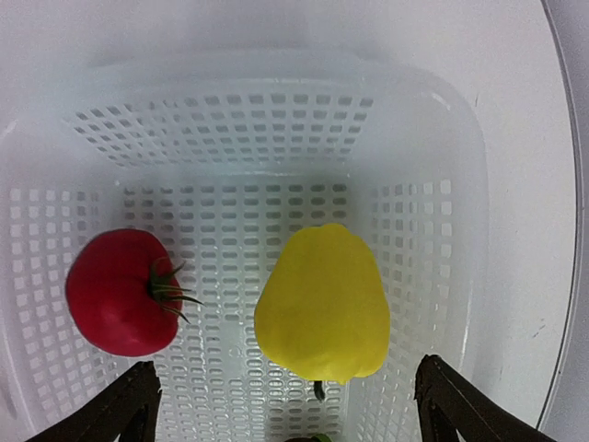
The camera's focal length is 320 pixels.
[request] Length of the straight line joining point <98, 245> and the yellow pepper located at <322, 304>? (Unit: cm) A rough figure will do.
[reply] About 14 centimetres
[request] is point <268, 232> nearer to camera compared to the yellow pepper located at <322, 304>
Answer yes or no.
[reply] No
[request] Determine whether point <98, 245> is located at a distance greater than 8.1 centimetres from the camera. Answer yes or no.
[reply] Yes
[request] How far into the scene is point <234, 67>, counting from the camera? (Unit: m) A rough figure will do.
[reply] About 0.13 metres
